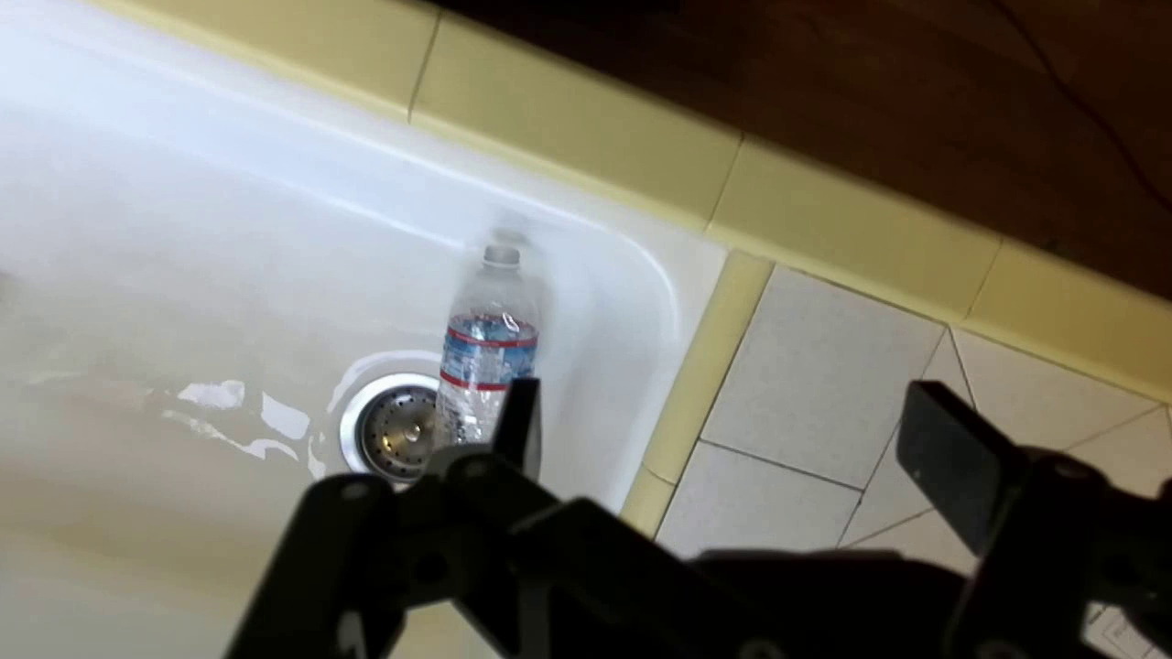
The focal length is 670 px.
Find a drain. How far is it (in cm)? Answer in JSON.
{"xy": [388, 415], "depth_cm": 56.4}
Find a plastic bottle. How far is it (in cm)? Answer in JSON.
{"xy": [490, 341], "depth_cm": 49.0}
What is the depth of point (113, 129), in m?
0.479
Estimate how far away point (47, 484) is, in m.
0.573
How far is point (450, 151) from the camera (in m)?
0.347
